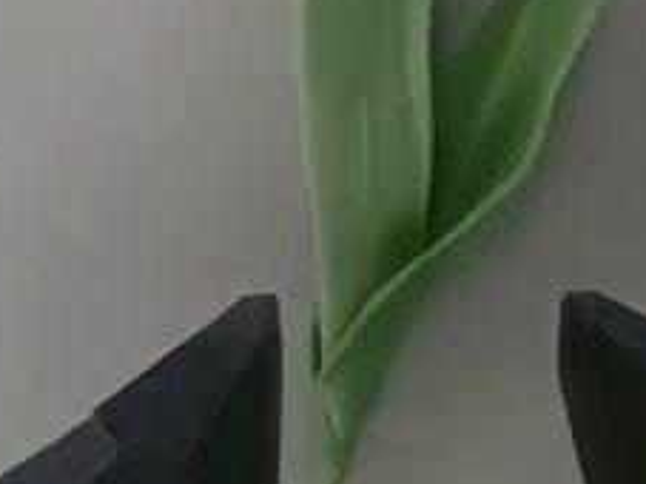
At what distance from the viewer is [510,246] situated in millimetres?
141

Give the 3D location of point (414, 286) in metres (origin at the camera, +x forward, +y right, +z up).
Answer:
(0.137, 0.013, -0.006)

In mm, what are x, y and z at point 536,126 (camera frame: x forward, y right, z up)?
(130, 30, 16)

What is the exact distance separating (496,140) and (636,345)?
0.169ft

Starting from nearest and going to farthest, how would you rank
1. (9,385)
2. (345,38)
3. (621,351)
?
(621,351)
(345,38)
(9,385)

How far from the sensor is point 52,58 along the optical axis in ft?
0.442

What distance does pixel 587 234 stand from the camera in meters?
0.140

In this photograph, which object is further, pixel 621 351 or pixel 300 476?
pixel 300 476

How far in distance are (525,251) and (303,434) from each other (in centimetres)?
4.5

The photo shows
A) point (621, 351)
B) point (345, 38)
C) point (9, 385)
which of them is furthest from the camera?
point (9, 385)

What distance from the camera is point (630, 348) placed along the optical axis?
0.283 feet

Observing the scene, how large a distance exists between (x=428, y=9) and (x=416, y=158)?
0.81 inches

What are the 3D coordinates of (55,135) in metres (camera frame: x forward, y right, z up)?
(0.137, -0.040, 0.016)

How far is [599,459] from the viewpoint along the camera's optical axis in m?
0.094

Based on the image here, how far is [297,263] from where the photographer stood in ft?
0.466

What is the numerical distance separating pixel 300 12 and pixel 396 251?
0.037m

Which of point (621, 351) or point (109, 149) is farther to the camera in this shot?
point (109, 149)

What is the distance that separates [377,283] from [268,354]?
0.042 m

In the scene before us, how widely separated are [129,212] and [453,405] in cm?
5.9

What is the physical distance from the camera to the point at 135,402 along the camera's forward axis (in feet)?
0.248

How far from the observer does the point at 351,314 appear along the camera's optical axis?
5.33 inches

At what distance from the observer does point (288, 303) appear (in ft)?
0.470

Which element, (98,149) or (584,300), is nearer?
(584,300)
